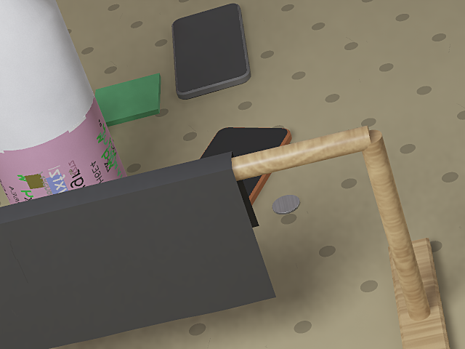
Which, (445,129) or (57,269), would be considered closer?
(57,269)

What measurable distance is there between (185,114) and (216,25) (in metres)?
0.136

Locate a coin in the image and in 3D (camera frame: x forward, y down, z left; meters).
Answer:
[285, 204], at (1.127, 0.024, -0.042)

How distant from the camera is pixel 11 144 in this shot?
100.3cm

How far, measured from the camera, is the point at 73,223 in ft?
2.989

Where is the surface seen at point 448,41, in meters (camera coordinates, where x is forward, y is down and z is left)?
(1.253, -0.116, -0.188)

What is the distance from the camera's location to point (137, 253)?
0.923 metres

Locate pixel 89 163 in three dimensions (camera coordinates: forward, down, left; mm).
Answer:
(1027, -8, 102)

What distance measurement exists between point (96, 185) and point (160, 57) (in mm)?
477

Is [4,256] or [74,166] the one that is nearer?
[4,256]

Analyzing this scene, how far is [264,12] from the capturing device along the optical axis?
138.9cm

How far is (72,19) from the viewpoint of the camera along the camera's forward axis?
1.495 metres

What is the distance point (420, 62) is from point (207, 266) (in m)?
0.392

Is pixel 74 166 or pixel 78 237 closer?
pixel 78 237

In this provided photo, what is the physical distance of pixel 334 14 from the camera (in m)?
1.349

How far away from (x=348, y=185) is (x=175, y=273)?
24.1 centimetres

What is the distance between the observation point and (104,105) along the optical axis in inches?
52.09

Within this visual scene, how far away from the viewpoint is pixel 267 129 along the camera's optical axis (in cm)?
120.8
